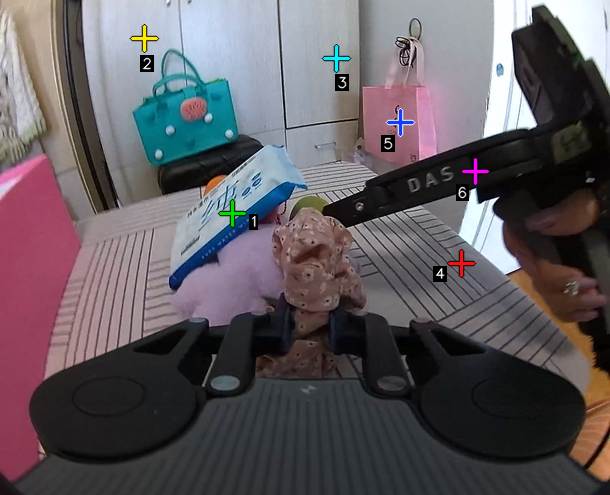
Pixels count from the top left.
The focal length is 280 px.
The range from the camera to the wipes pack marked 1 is 18.9 centimeters.
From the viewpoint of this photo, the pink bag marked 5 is 80.8 centimeters away.
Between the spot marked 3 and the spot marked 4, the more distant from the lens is the spot marked 3.
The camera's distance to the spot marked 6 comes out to 10.2 centimeters.
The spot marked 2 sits 65.0 centimeters from the camera.
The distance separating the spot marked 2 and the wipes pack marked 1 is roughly 91.5 centimeters.
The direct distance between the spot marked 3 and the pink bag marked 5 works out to 42.1 centimeters.
